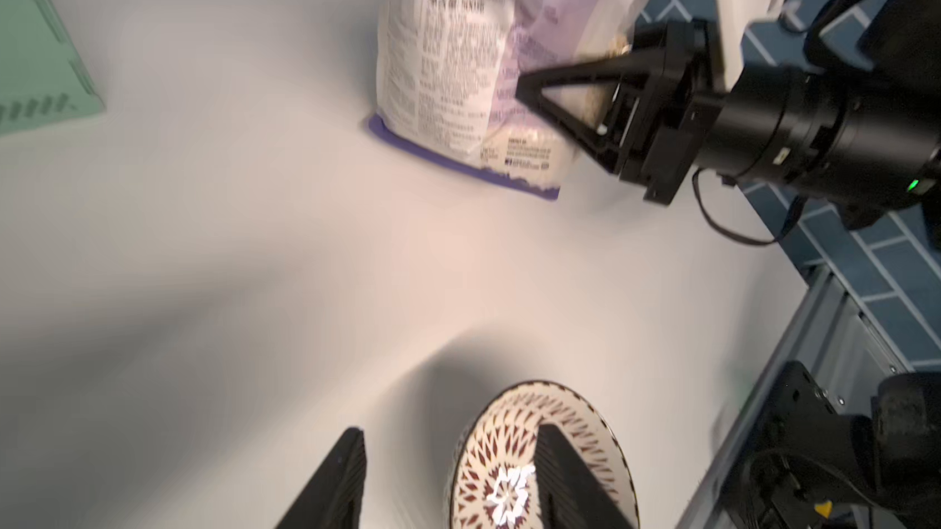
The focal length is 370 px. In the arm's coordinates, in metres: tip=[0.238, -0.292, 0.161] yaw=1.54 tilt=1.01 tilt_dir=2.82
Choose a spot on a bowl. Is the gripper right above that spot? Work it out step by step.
Bowl: at (498, 469)
Going straight down, the gripper lands at: (345, 429)
Gap right in the image ~ 0.097 m
Gap up in the image ~ -0.021 m
Image right, in the arm's axes = (cos(yaw), sin(yaw)) = (cos(1.54), sin(1.54)) = (0.031, 1.000)
Image up, in the arm's axes = (-sin(yaw), cos(yaw)) = (-1.000, 0.031)
Move = gap right * image right + gap up * image up = 0.097 * (0.031, 1.000) + (-0.021) * (-1.000, 0.031) = (0.024, 0.096) m
Target = tip + move = (0.238, -0.292) + (0.024, 0.096) = (0.262, -0.196) m
Distance to move = sqrt(0.024**2 + 0.096**2) = 0.099 m
Lined up (within 0.02 m)? 0.099 >= 0.02, so no
